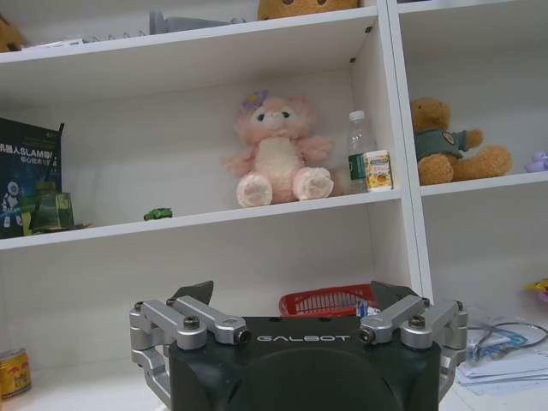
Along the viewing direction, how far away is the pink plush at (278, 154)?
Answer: Approximately 73.1 cm
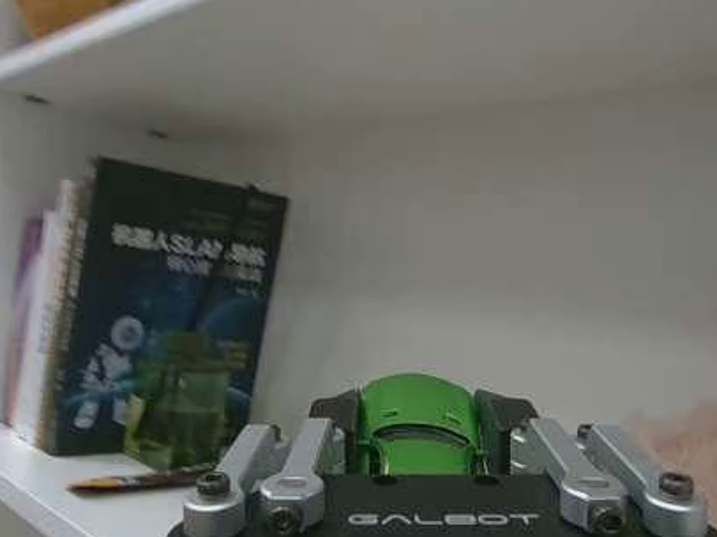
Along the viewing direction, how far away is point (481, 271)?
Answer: Approximately 53.3 cm
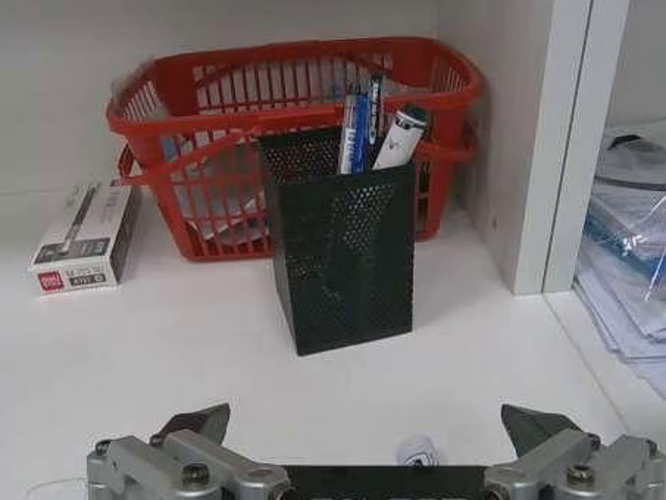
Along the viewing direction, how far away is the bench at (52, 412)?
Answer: Approximately 30.9 cm
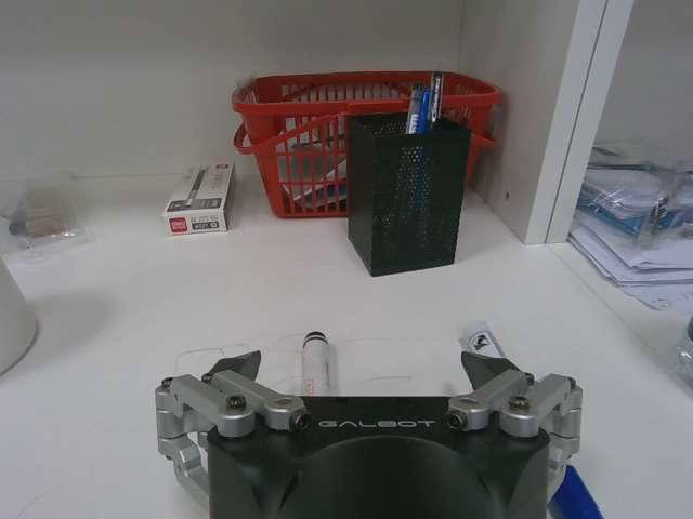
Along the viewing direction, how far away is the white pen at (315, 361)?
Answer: Approximately 24.0 cm
